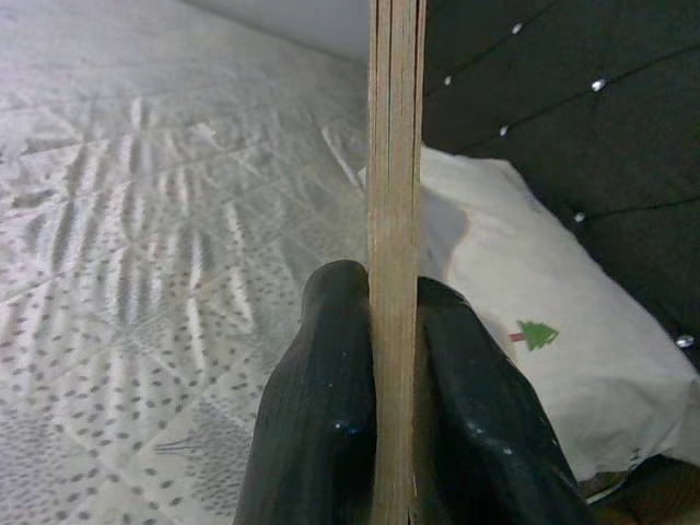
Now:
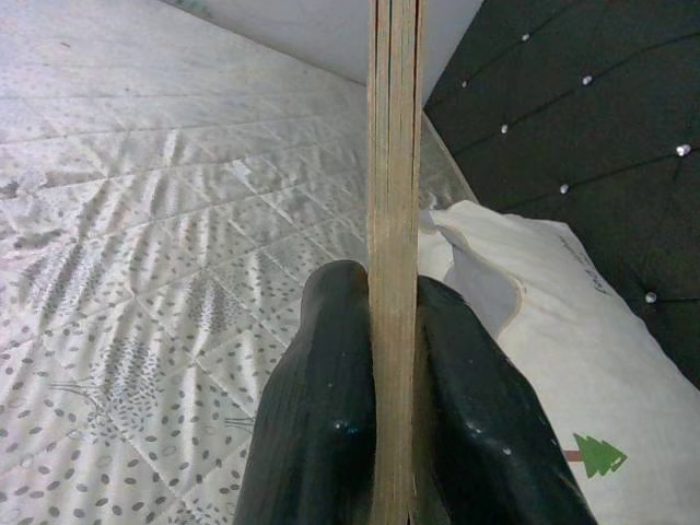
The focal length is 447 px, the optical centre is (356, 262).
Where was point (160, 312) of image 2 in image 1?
[156, 255]
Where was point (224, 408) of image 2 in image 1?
[225, 328]
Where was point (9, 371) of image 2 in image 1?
[35, 306]
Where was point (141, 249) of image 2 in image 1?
[128, 204]
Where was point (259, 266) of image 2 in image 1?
[237, 214]
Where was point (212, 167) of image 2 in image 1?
[179, 130]
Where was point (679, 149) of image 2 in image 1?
[595, 84]
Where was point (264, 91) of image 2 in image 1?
[216, 57]
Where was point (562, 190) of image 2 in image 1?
[502, 132]
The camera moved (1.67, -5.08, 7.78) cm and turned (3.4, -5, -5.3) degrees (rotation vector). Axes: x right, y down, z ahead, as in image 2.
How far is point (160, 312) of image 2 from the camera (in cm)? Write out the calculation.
Same point in image 1: (156, 255)
Lens distortion: small
Without the rotation = (156, 255) rotated by (-3.4, 5, 5.3) degrees = (201, 265)
Parallax in y = 265 - 312 = -47 px
Pixels from centre = 265 - 262 = 3 px
Depth = (focal length * move down - pixels from centre * move ahead) / parallax = (447 * (-5.08) - 3 * 7.78) / (-47) = (-2270.76 - 23.34) / (-47) = -2294.1 / (-47) = 48.8 cm
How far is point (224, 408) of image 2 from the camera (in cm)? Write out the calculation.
Same point in image 1: (225, 328)
Lens distortion: small
Without the rotation = (225, 328) rotated by (-3.4, 5, 5.3) degrees = (259, 343)
Parallax in y = 343 - 408 = -65 px
Pixels from centre = 343 - 262 = 81 px
Depth = (focal length * move down - pixels from centre * move ahead) / parallax = (447 * (-5.08) - 81 * 7.78) / (-65) = (-2270.76 - 630.18) / (-65) = -2900.94 / (-65) = 44.6 cm
